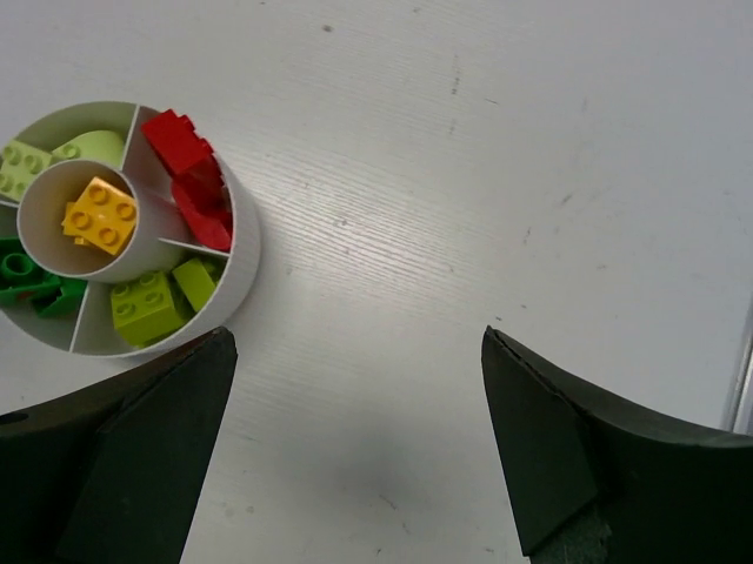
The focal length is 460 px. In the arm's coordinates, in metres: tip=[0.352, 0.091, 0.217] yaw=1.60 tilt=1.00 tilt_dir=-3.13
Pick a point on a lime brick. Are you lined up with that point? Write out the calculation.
Lime brick: at (150, 310)
Where the gripper would land if it went straight down: (362, 339)
Offset right in the image ~ -0.118 m
Offset up in the image ~ 0.014 m
Image right, in the arm's axes = (cos(yaw), sin(yaw)) = (cos(1.60), sin(1.60)) = (-0.029, 1.000)
Image up, in the arm's axes = (-sin(yaw), cos(yaw)) = (-1.000, -0.029)
Move = offset right * image right + offset up * image up = -0.118 * (-0.029, 1.000) + 0.014 * (-1.000, -0.029) = (-0.011, -0.118) m
New position = tip + move = (0.352, 0.091) + (-0.011, -0.118) = (0.341, -0.027) m
Length of the move = sqrt((-0.011)**2 + (-0.118)**2) = 0.119 m
Lined up (within 0.02 m)? 0.119 >= 0.02, so no
